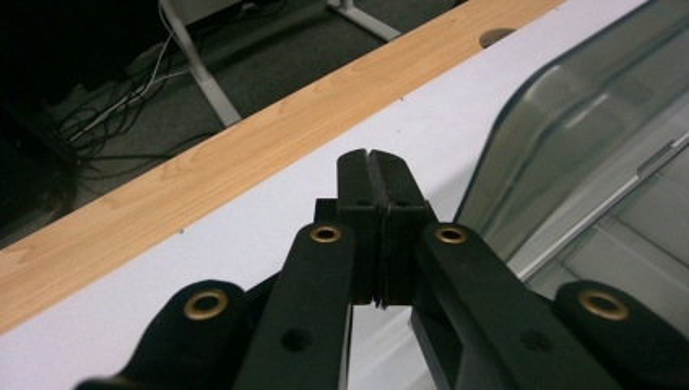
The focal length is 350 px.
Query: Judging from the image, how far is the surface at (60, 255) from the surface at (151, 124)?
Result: 1.326 m
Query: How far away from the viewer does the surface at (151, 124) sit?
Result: 1.425 m
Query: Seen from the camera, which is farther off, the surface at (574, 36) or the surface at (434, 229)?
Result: the surface at (574, 36)
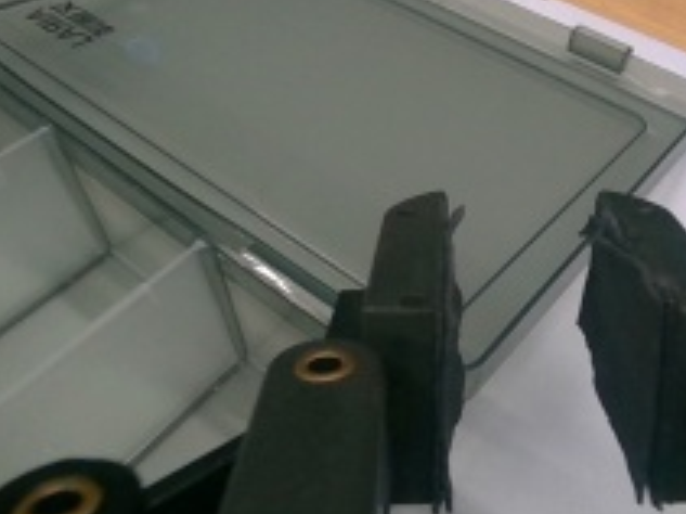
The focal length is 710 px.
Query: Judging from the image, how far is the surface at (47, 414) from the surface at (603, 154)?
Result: 0.149 m
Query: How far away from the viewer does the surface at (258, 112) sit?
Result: 0.214 m
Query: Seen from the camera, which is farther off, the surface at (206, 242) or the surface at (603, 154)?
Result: the surface at (603, 154)
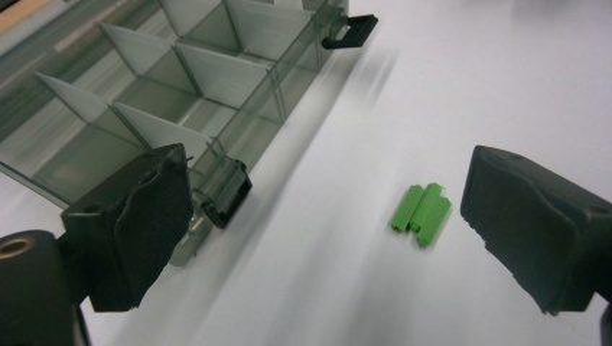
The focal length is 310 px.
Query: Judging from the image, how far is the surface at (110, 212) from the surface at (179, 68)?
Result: 0.144 m
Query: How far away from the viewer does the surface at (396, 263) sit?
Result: 0.137 m
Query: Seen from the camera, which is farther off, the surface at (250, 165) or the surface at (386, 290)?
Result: the surface at (250, 165)
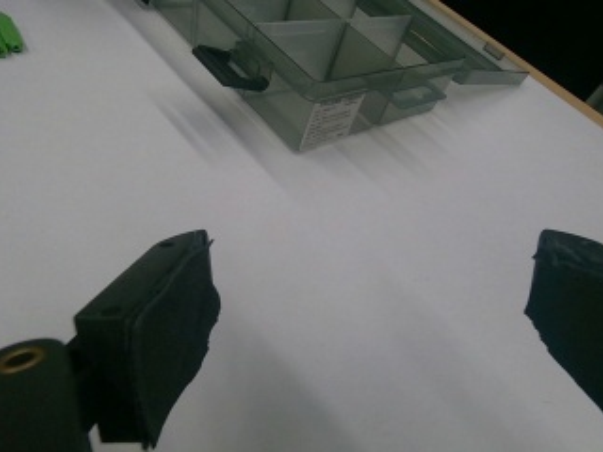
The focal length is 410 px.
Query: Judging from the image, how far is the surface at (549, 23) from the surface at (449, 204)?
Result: 1.755 m
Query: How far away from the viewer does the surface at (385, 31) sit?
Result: 0.255 m
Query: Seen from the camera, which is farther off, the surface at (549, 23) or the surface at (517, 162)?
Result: the surface at (549, 23)
